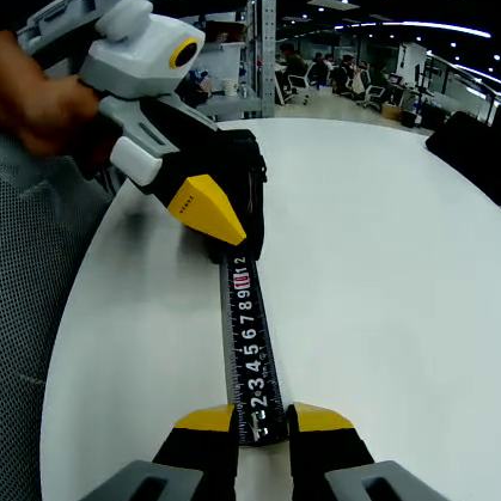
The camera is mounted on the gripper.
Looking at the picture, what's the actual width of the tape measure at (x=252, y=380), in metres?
0.024 m
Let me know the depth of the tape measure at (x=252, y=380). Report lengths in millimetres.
124 mm
